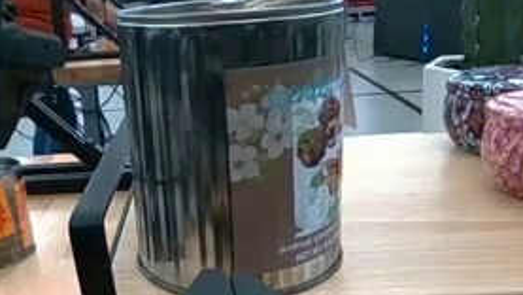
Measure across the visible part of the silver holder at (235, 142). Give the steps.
Real span ≈ 6.7 cm
Opposite edges: (130, 150), (343, 140)
Span in pixels = √((343 - 130)² + (150 - 140)²) = 213 px
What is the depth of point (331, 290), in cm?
19.9
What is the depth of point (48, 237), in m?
0.64
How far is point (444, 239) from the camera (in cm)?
22.8
